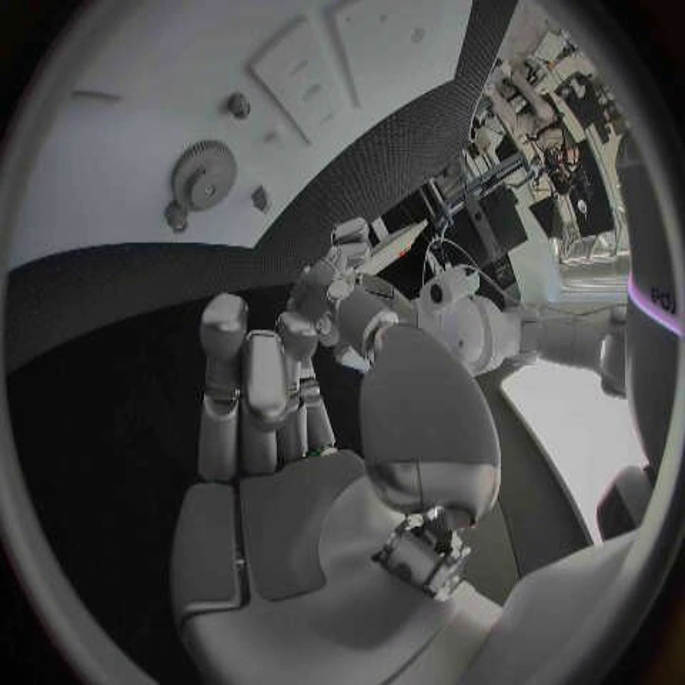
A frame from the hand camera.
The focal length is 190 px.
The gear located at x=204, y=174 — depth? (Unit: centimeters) 11.4 centimeters.
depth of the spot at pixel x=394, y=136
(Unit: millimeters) 245 millimeters.
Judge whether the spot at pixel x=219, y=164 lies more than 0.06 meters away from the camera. Yes.
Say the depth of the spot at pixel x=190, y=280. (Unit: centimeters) 24.7 centimeters.
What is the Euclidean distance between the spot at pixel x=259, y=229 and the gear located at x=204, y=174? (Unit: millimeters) 163 millimeters.
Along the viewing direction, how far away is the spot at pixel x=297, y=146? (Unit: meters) 0.175 meters.
